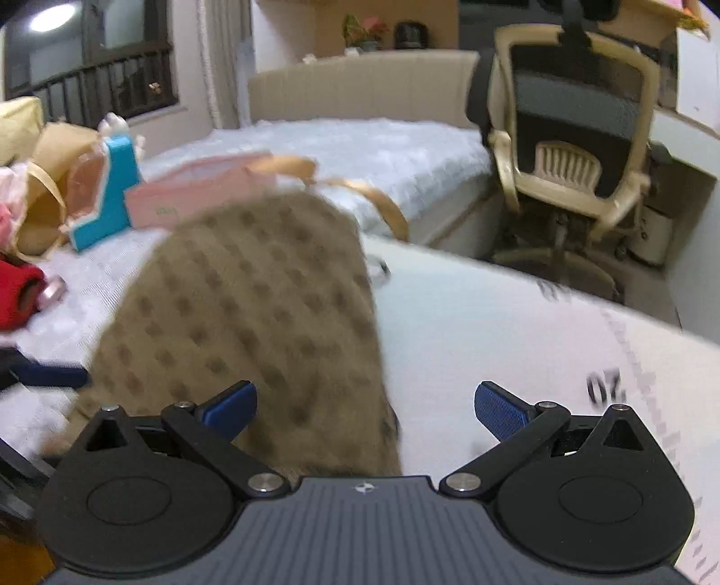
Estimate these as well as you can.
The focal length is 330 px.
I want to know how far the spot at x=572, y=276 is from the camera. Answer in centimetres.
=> 105.3
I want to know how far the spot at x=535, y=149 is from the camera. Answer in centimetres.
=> 80.2
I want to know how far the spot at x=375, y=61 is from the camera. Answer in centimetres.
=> 117.0
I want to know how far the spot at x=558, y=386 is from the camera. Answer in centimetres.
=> 17.7
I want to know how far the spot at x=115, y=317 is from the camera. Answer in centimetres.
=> 18.1
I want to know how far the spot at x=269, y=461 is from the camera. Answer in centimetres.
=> 14.2
